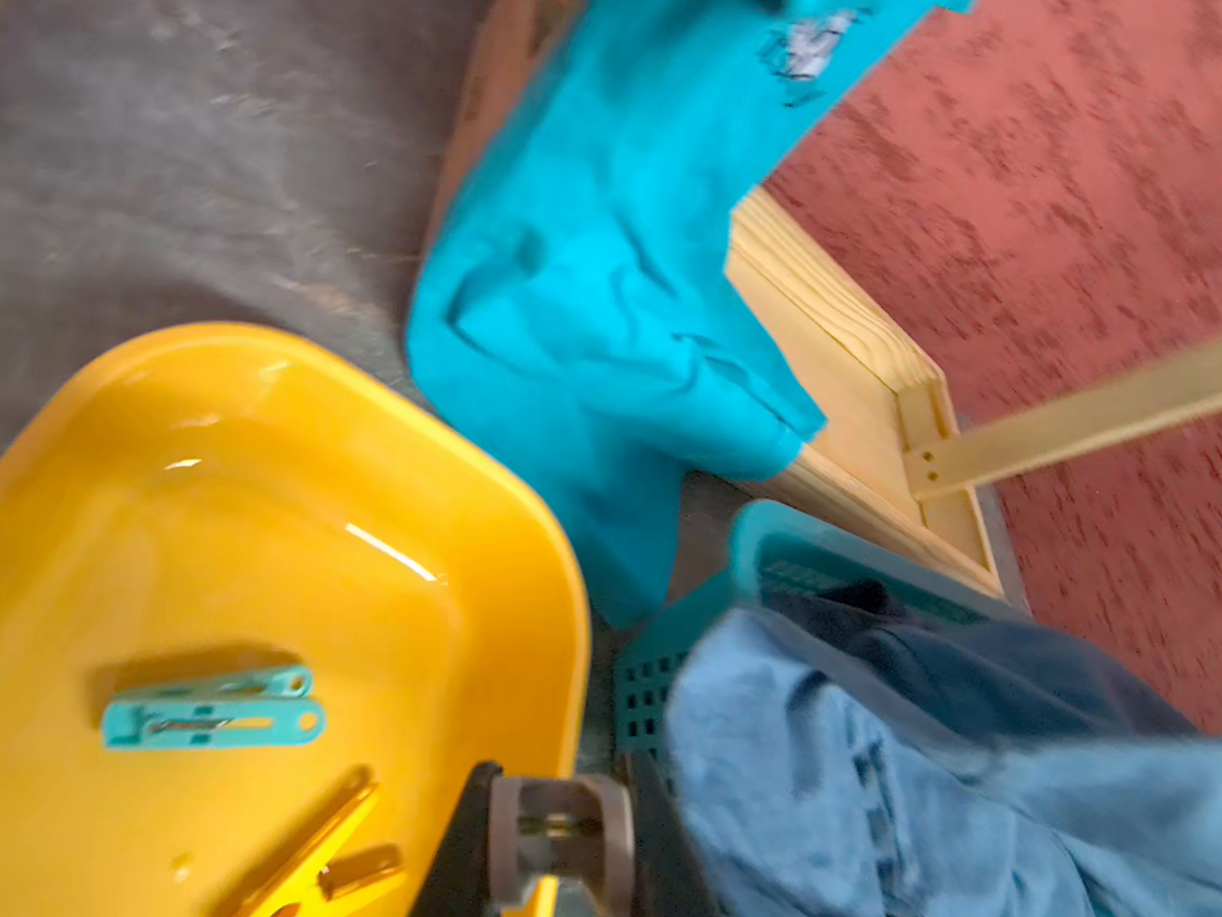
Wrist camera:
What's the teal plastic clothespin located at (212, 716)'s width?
20 mm, roughly.

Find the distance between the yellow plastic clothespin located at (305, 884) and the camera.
Estimated at 180 mm.

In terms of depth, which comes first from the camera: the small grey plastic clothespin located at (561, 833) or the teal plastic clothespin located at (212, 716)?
Closer: the small grey plastic clothespin

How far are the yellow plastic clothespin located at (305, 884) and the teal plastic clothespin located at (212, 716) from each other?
Best guess: 54 mm.

